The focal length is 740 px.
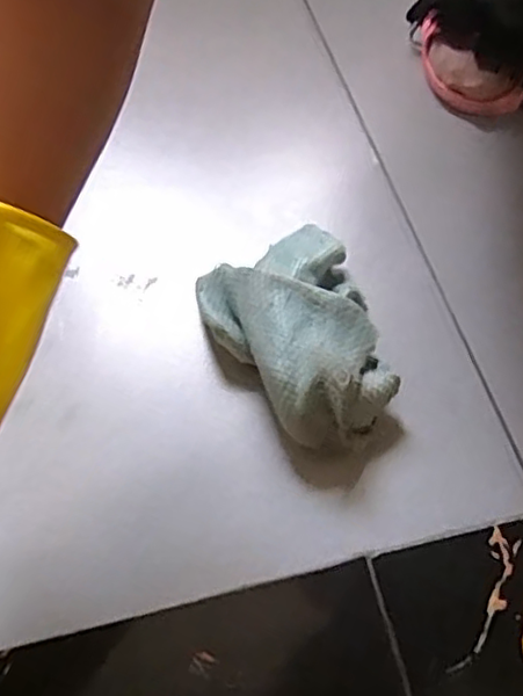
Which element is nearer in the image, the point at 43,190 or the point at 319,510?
the point at 43,190

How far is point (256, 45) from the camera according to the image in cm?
60.3

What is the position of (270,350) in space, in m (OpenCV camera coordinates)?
(0.005, 0.001, 0.378)

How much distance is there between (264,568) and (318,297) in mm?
142

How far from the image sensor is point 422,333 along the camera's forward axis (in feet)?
1.414

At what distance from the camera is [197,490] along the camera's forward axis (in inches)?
14.93

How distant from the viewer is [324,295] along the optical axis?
0.396 meters

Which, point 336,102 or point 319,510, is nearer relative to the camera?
point 319,510

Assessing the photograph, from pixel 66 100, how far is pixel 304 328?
0.161m

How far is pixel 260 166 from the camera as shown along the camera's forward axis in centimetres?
52.7

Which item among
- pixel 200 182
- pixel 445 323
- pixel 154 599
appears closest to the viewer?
pixel 154 599

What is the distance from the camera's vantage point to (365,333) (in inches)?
15.74

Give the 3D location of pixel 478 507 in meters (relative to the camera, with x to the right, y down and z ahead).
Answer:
(0.109, 0.080, 0.367)

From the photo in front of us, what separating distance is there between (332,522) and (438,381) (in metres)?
0.102

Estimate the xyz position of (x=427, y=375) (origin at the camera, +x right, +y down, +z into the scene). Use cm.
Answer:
(9.3, 1.5, 40.9)

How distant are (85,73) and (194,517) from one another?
21.1 centimetres

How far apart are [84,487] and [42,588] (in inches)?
2.08

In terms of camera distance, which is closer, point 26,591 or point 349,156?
point 26,591

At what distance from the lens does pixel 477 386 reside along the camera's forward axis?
1.332 ft

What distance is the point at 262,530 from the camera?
36.6cm

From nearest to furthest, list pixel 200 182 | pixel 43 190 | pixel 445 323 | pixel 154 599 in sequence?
pixel 43 190
pixel 154 599
pixel 445 323
pixel 200 182

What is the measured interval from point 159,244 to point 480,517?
0.267 metres

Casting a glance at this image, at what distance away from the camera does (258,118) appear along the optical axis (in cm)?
54.5
